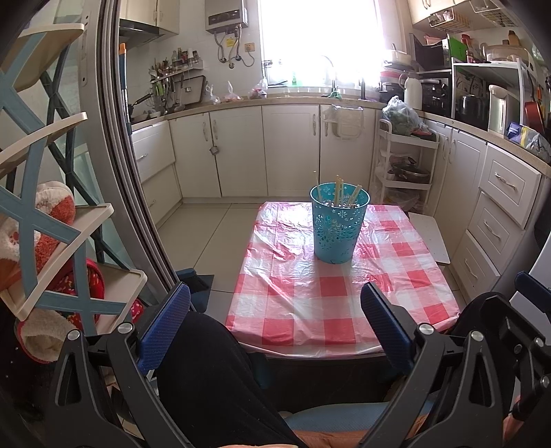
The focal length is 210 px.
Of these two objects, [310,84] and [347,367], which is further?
[310,84]

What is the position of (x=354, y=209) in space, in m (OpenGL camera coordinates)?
(0.157, 0.028, -0.391)

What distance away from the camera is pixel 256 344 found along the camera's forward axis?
0.327 m

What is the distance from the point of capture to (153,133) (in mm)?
1147

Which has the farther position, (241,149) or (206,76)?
(206,76)

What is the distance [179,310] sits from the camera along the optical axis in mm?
97

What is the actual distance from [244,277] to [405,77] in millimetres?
1594

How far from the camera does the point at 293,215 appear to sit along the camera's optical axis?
2.194ft

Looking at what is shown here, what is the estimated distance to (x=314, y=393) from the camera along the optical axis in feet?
1.738

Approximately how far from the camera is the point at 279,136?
1.301m

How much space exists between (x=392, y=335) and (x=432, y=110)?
5.690 feet

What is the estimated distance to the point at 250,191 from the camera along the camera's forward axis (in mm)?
1564

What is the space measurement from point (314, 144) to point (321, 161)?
12.3 cm

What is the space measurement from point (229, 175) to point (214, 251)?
0.601m

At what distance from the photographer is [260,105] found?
1.200 metres

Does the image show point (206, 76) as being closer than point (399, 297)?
No

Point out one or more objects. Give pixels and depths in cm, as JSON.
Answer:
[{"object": "red-and-white checked table", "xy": [303, 303], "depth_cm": 39.2}, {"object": "white trolley", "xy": [406, 165], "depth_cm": 110.3}, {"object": "turquoise perforated utensil holder", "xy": [339, 226], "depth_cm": 41.5}]

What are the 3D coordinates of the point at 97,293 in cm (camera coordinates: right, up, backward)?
(-31.3, -12.4, -26.3)
